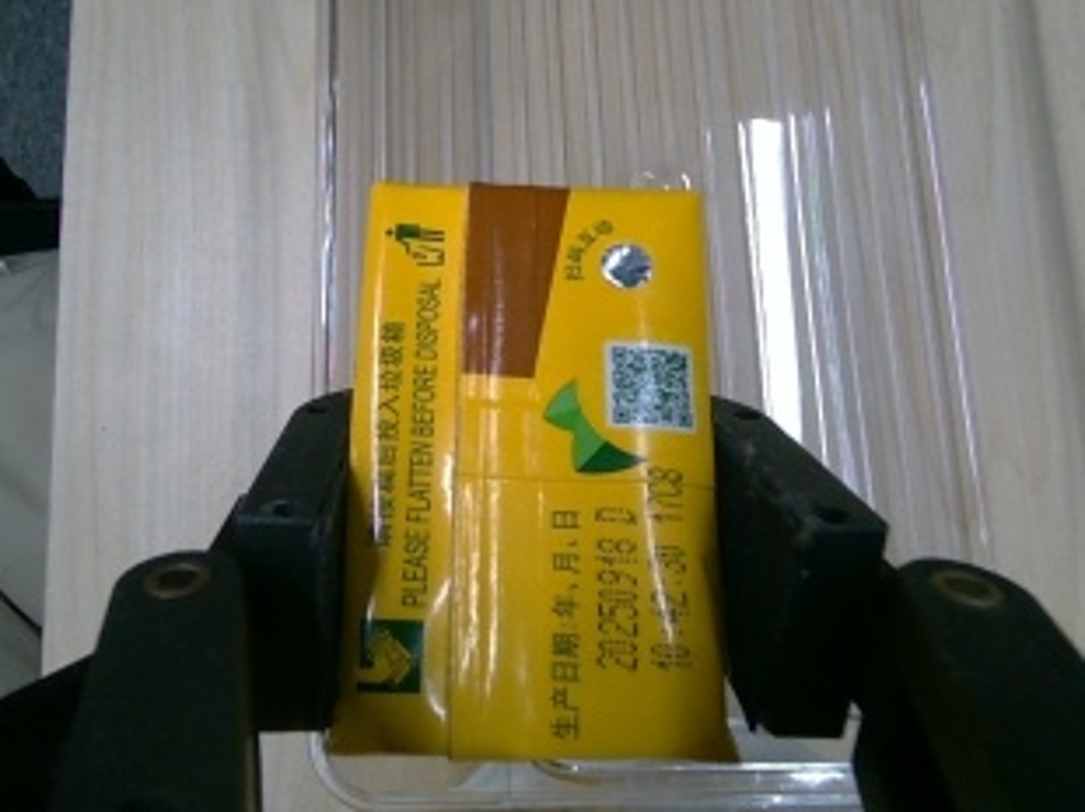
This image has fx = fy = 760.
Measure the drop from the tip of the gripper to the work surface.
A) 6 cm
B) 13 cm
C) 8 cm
C

